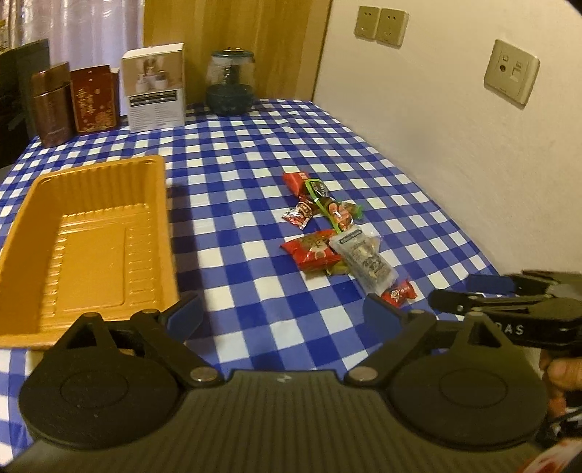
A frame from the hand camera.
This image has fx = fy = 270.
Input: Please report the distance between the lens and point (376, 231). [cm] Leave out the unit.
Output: 37.2
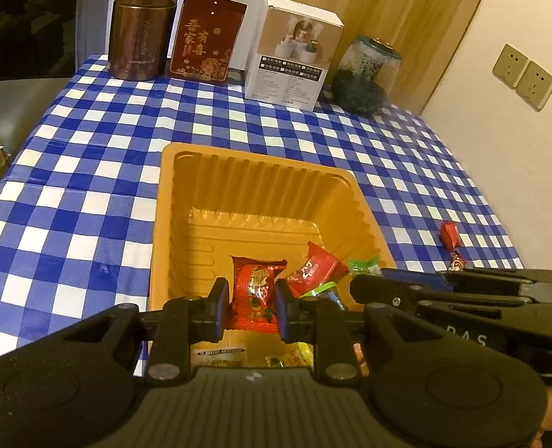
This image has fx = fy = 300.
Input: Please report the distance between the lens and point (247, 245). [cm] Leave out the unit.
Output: 30.6
